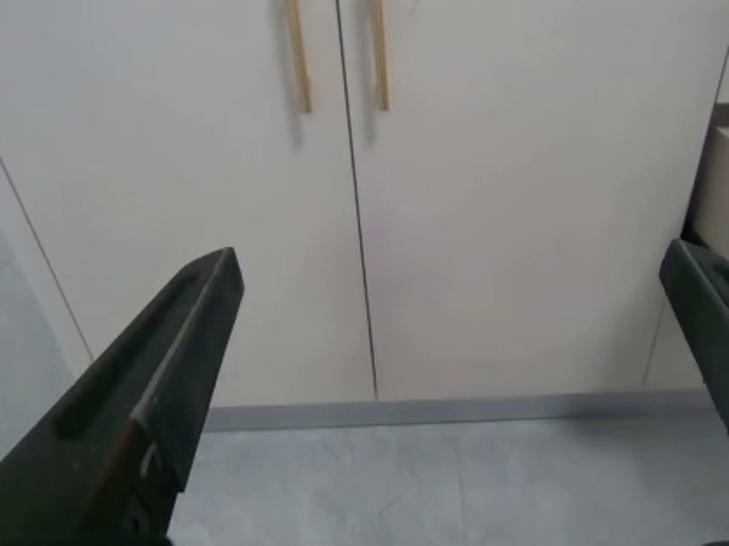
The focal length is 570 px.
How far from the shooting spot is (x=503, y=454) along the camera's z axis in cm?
92.6

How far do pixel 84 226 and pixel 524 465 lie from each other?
734 millimetres

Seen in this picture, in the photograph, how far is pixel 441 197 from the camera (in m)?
0.678

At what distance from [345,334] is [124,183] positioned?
0.340 m

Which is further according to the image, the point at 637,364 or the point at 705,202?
the point at 637,364

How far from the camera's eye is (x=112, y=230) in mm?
724

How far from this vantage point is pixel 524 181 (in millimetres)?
663

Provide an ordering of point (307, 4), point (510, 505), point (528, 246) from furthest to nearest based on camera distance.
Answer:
1. point (510, 505)
2. point (528, 246)
3. point (307, 4)

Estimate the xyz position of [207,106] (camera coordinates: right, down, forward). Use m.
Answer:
(-0.166, -0.178, 0.629)

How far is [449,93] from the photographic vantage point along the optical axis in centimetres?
60.7

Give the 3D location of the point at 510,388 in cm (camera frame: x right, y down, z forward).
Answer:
(22.9, 18.0, 86.3)

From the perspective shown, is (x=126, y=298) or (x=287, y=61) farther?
(x=126, y=298)

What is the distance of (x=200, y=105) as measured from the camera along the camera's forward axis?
0.628m

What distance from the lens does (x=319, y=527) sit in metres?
0.868

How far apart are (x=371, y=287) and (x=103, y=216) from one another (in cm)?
33.8

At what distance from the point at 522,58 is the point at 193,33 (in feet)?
1.095

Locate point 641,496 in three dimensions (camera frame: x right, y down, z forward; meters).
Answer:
(0.432, 0.349, 0.837)

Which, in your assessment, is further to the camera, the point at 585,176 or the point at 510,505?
the point at 510,505

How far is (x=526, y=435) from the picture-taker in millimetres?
950

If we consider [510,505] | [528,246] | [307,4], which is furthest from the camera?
[510,505]

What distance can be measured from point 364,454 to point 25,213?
609 millimetres

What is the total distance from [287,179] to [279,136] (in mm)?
53

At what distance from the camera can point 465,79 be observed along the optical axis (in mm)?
598
